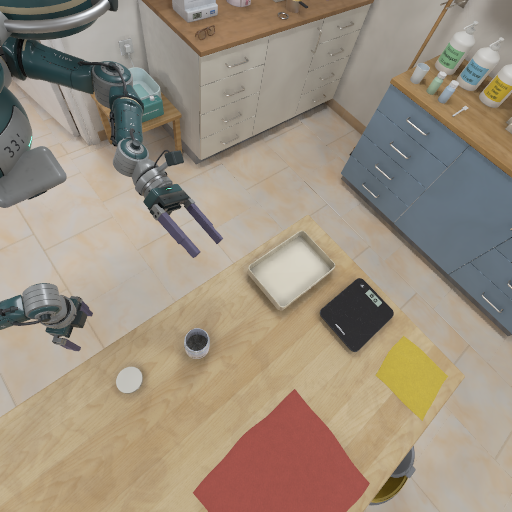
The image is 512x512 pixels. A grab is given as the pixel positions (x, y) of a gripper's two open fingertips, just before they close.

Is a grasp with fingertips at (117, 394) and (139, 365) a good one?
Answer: Yes

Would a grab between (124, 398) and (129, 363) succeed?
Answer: Yes

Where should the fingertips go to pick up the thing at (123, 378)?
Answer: [[128, 363], [131, 396]]

